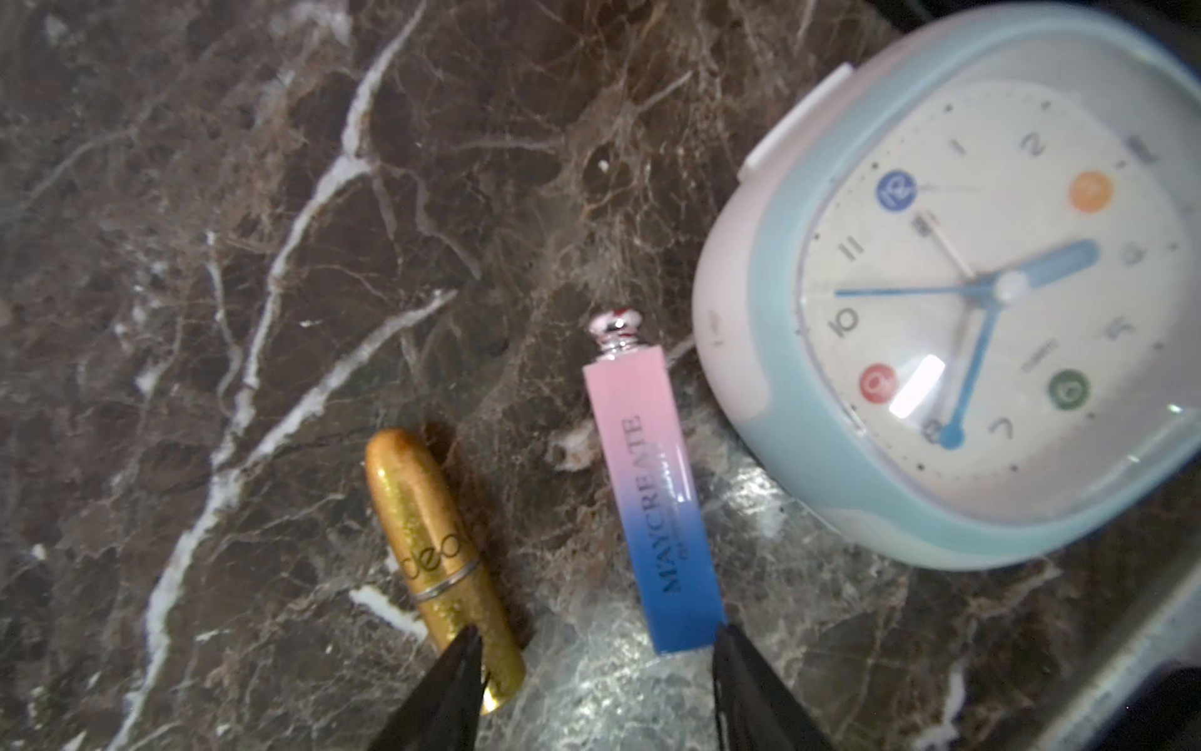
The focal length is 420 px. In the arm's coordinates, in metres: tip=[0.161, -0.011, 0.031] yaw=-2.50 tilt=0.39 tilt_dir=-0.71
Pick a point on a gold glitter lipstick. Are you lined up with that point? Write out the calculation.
Gold glitter lipstick: pixel (436, 552)
Spot straight below the gripper: (607, 556)
Error right in the image ≈ -0.042 m
Error up in the image ≈ 0.007 m
Image right, in the arm's axes = (cos(yaw), sin(yaw)) = (cos(-2.50), sin(-2.50)) = (-0.801, -0.598)
Image up, in the arm's axes = (-sin(yaw), cos(yaw)) = (0.598, -0.801)
Move = error right × image right + error up × image up = -0.042 × (-0.801, -0.598) + 0.007 × (0.598, -0.801) = (0.038, 0.020) m
New position = tip + move = (0.161, -0.011) + (0.038, 0.020) = (0.199, 0.009) m
Distance to move = √(0.038² + 0.020²) = 0.043 m
Lined up (within 0.02 m)? 0.043 ≥ 0.02, so no
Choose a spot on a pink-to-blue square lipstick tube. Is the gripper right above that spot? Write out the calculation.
Pink-to-blue square lipstick tube: pixel (652, 508)
Spot straight below the gripper: (607, 556)
Error right in the image ≈ 0.012 m
Error up in the image ≈ 0.021 m
Image right, in the arm's axes = (cos(yaw), sin(yaw)) = (cos(-2.50), sin(-2.50)) = (-0.801, -0.598)
Image up, in the arm's axes = (-sin(yaw), cos(yaw)) = (0.598, -0.801)
Move = error right × image right + error up × image up = 0.012 × (-0.801, -0.598) + 0.021 × (0.598, -0.801) = (0.003, -0.024) m
New position = tip + move = (0.161, -0.011) + (0.003, -0.024) = (0.164, -0.035) m
Distance to move = √(0.003² + (-0.024)²) = 0.024 m
Lined up (within 0.02 m)? 0.024 ≥ 0.02, so no
